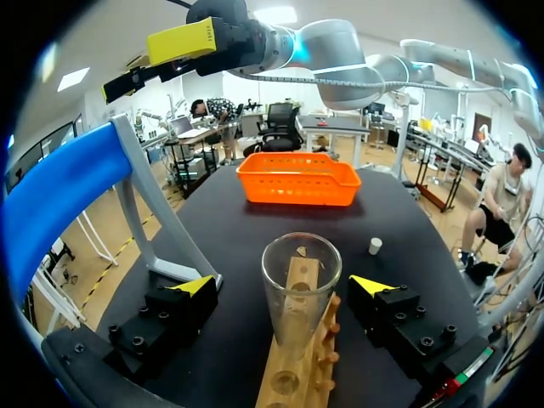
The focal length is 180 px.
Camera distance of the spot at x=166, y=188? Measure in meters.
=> Approximately 2.372 meters.
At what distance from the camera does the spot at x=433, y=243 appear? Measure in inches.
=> Approximately 11.7 inches.
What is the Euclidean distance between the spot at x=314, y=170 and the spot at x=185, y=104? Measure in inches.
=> Approximately 128.0 inches.
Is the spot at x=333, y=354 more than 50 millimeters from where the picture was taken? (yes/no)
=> Yes.
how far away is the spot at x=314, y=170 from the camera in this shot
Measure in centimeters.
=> Approximately 51.5 centimeters.
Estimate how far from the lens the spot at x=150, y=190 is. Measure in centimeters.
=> Approximately 16.0 centimeters.
